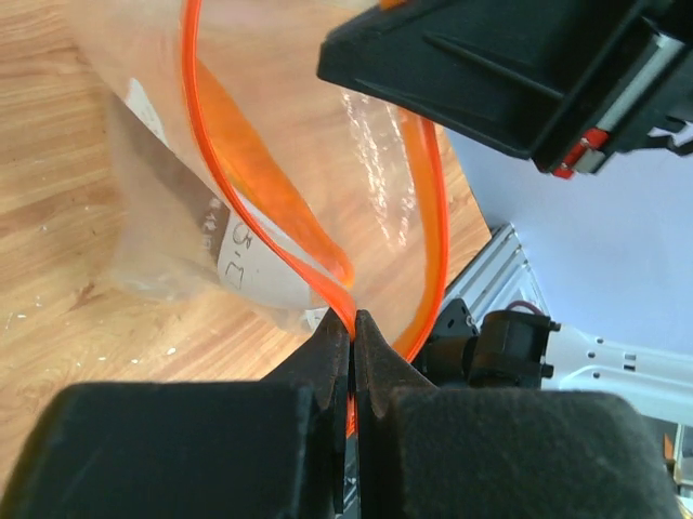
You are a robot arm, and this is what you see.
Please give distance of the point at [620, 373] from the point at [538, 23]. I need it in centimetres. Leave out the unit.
32.9

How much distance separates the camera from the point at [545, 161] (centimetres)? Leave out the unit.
14.5

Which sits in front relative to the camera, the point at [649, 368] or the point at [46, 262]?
point at [46, 262]

